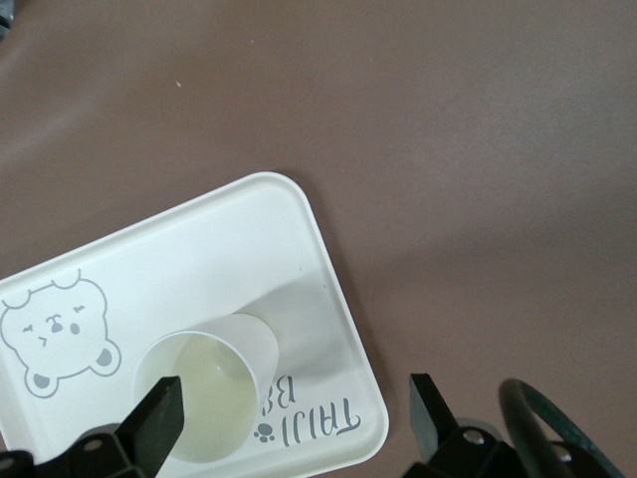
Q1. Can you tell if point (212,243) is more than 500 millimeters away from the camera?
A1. No

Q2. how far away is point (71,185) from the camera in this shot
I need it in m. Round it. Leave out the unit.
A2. 0.31

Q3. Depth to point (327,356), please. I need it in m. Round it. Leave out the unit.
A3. 0.28

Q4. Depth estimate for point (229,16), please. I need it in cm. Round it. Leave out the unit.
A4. 28

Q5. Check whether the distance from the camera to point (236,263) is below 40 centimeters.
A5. Yes

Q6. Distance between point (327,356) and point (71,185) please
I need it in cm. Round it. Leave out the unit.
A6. 25

